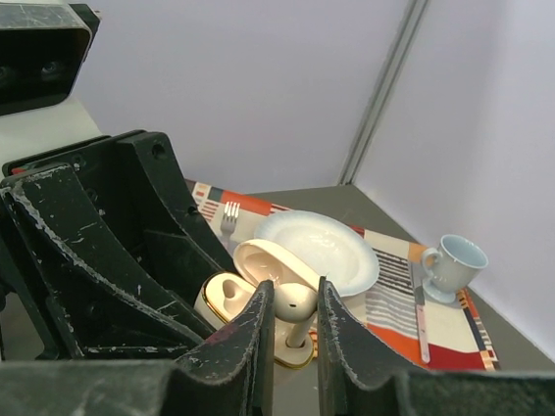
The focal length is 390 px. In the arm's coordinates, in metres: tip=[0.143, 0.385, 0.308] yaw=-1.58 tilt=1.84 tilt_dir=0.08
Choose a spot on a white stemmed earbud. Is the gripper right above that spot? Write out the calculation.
White stemmed earbud: pixel (294, 299)
Where the gripper would land: (299, 290)
Error right in the image ≈ -0.003 m
Error up in the image ≈ -0.009 m
Image right, in the arm's axes = (cos(yaw), sin(yaw)) = (cos(-1.58), sin(-1.58)) = (-0.009, -1.000)
Image up, in the arm's axes = (-sin(yaw), cos(yaw)) = (1.000, -0.009)
Move = error right × image right + error up × image up = -0.003 × (-0.009, -1.000) + (-0.009) × (1.000, -0.009) = (-0.009, 0.003) m
New position = tip + move = (0.143, 0.385) + (-0.009, 0.003) = (0.134, 0.388) m
Length of the move = √((-0.009)² + 0.003²) = 0.009 m
Lined up (within 0.02 m)? 0.009 < 0.02, so yes
